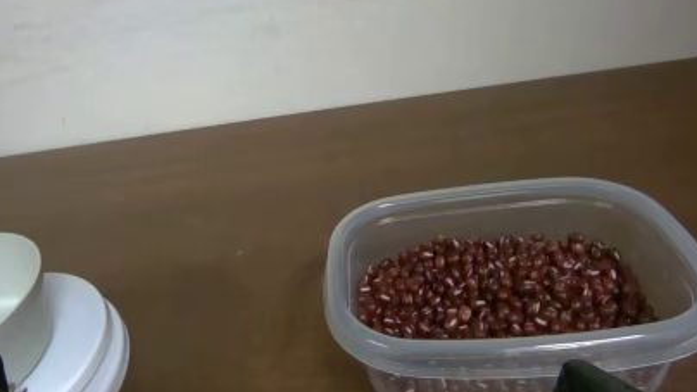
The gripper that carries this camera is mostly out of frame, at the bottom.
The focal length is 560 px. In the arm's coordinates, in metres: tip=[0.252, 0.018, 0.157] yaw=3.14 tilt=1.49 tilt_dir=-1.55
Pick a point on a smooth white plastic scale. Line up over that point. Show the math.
Smooth white plastic scale: at (73, 384)
Going straight down, the gripper lands: below the image
Gap right in the image ~ -0.137 m
Gap up in the image ~ 0.131 m
Image right, in the arm's axes = (cos(yaw), sin(yaw)) = (cos(3.14), sin(3.14)) = (-1.000, 0.002)
Image up, in the arm's axes = (-sin(yaw), cos(yaw)) = (-0.002, -1.000)
Move = gap right * image right + gap up * image up = -0.137 * (-1.000, 0.002) + 0.131 * (-0.002, -1.000) = (0.137, -0.131) m
New position = tip + move = (0.252, 0.018) + (0.137, -0.131) = (0.389, -0.113) m
Length of the move = sqrt(0.137**2 + (-0.131)**2) = 0.190 m
Already lined up (within 0.02 m)? 0.190 >= 0.02, so no
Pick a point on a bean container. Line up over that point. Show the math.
Bean container: at (452, 384)
Going straight down, the gripper lands: below the image
Gap right in the image ~ 0.046 m
Gap up in the image ~ 0.093 m
Image right, in the arm's axes = (cos(yaw), sin(yaw)) = (cos(3.14), sin(3.14)) = (-1.000, 0.002)
Image up, in the arm's axes = (-sin(yaw), cos(yaw)) = (-0.002, -1.000)
Move = gap right * image right + gap up * image up = 0.046 * (-1.000, 0.002) + 0.093 * (-0.002, -1.000) = (-0.046, -0.093) m
New position = tip + move = (0.252, 0.018) + (-0.046, -0.093) = (0.206, -0.075) m
Length of the move = sqrt((-0.046)**2 + (-0.093)**2) = 0.104 m
Already lined up (within 0.02 m)? 0.104 >= 0.02, so no
